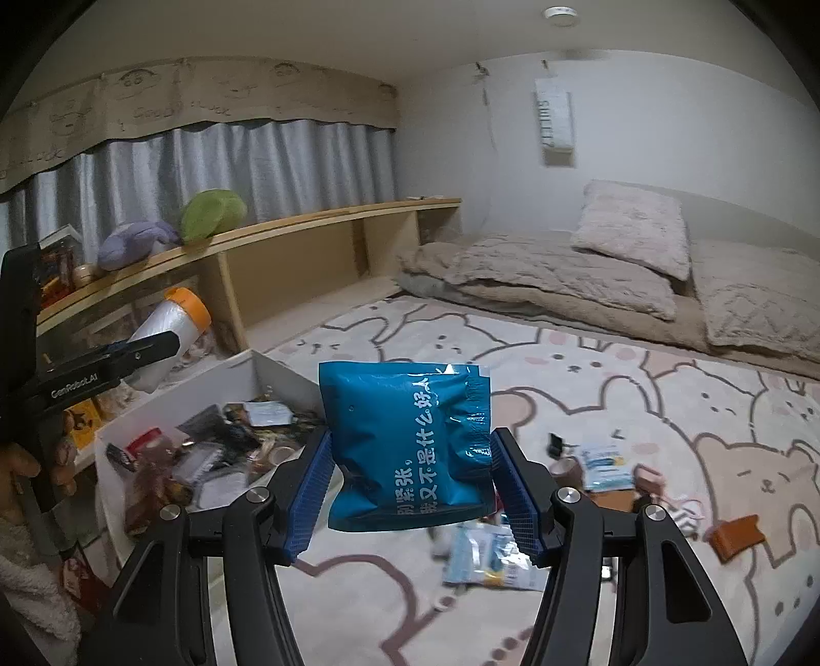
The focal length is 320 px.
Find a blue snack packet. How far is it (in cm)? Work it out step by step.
Location: (408, 426)
Edge pixels: (331, 447), (488, 440)
Span in pixels = sqrt((488 - 331)^2 + (447 - 440)^2) = 157 px
True span: about 5.6 cm
Distance from the camera = focal length * true span / span in pixels = 320 * 5.6 / 157 = 11.4 cm
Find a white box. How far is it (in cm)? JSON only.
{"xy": [240, 378], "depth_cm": 46.8}
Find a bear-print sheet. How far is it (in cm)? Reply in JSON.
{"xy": [348, 577], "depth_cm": 25.8}
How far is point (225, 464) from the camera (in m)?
0.32
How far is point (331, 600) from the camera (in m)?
0.23
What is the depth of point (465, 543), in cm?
26.9
